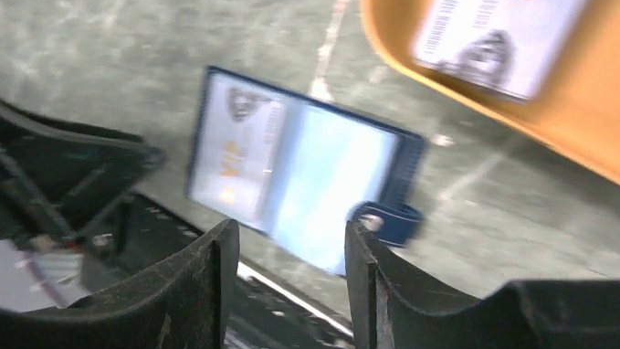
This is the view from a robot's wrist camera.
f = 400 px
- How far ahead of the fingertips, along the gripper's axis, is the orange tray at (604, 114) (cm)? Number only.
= 6.2
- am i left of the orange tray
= Yep.
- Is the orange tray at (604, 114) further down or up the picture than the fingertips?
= Up.
